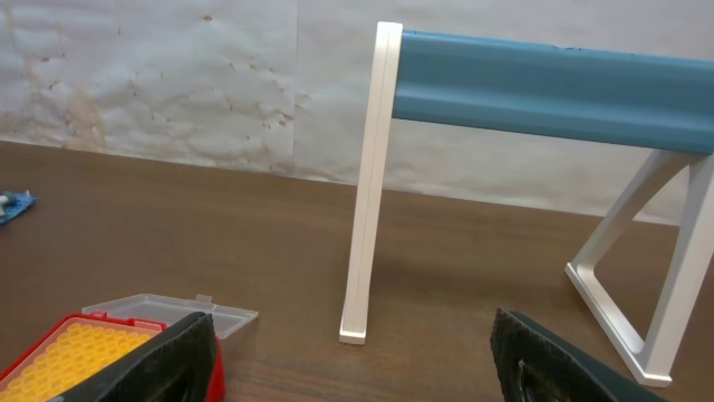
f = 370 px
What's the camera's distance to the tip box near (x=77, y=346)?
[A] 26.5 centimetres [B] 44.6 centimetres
A
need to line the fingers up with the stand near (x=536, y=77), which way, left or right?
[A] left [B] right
B
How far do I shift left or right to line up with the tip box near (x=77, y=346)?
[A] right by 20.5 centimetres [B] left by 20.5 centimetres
B
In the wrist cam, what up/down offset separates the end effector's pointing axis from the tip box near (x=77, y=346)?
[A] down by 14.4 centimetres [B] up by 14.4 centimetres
A
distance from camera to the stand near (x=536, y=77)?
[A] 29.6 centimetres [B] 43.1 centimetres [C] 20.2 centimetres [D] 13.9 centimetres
A
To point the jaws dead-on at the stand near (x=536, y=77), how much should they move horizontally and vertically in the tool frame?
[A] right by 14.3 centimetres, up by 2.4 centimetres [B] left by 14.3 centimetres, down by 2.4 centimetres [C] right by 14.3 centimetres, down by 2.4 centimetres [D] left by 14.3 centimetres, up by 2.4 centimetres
A
